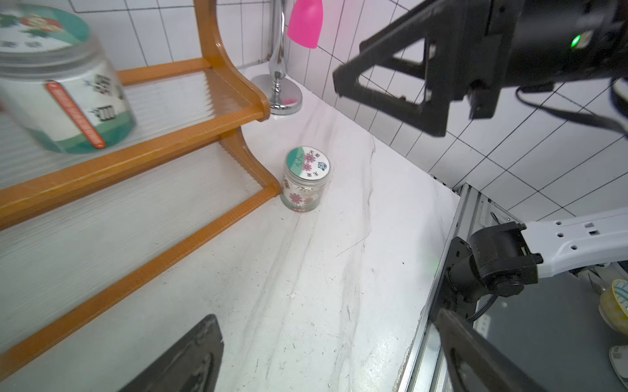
how long is the jar at (306, 168) actually, not in the image
In inches, please. End to end, the jar at (306, 168) spans about 4.3 in.
For the jar at (306, 168), is its width over 1 in? Return a boolean. true
